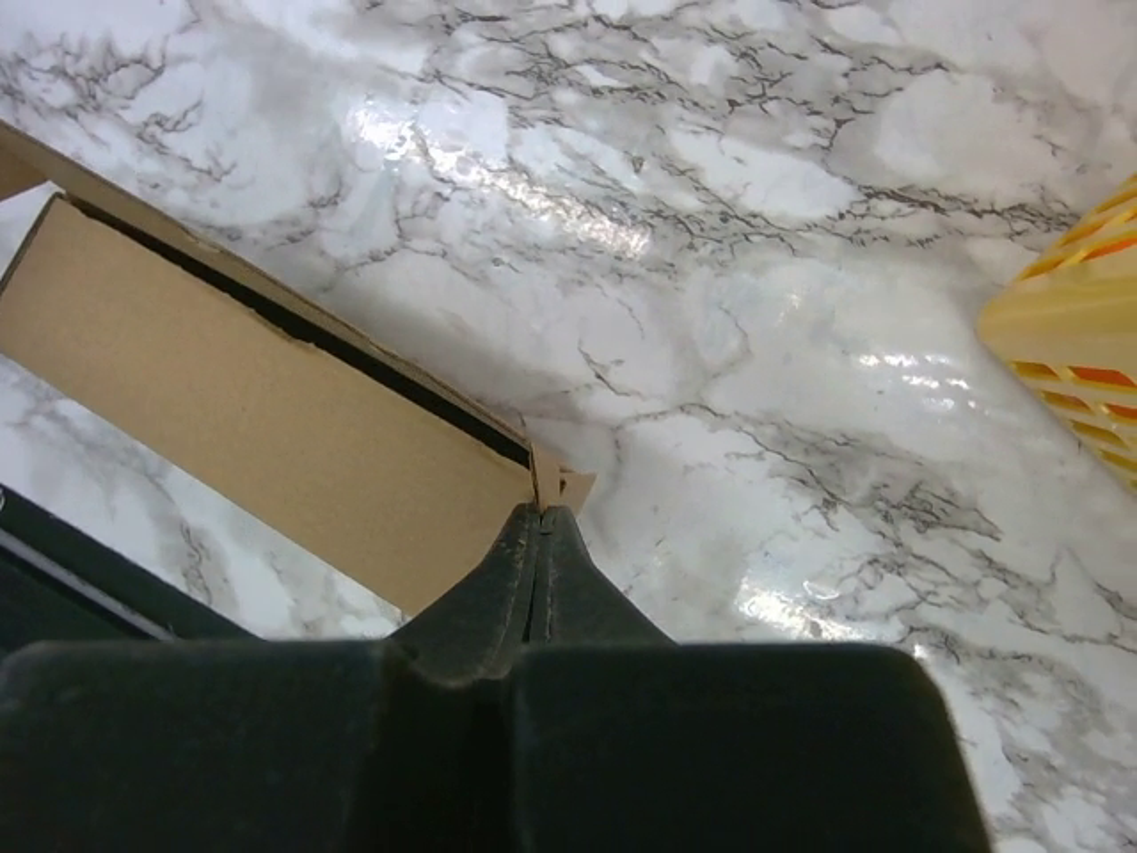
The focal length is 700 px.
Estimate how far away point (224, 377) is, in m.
0.200
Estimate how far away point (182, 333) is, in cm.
20.2
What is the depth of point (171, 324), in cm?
20.3
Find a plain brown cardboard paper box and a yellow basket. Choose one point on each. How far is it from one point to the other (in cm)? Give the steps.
Plain brown cardboard paper box: at (397, 489), depth ≈ 19.3 cm
Yellow basket: at (1059, 327), depth ≈ 18.4 cm
Difference across the image ≈ 18.4 cm
Depth difference = 19.3 - 18.4 = 0.9 cm
Distance = √(difference across the image² + depth difference²) = √(18.4² + 0.9²) = 18.4 cm
